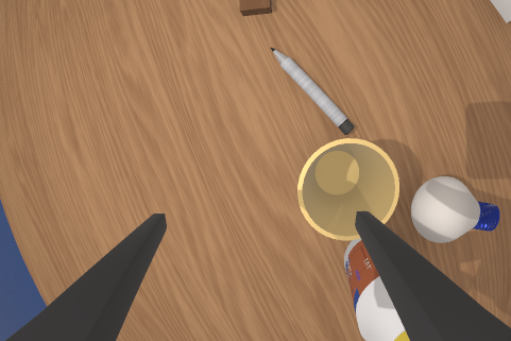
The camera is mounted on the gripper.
the marker located at (314, 92) position wrt fingertips = 48 mm right / 27 mm up / 165 mm forward
the spot at pixel (421, 50) position wrt fingertips = 153 mm right / 72 mm up / 169 mm forward
distance from fingertips to the bulb located at (449, 210) = 175 mm
jaw tips to the cup located at (346, 187) forward along the approach axis = 149 mm
sideways offset of the cup located at (346, 187) from fingertips = 78 mm right
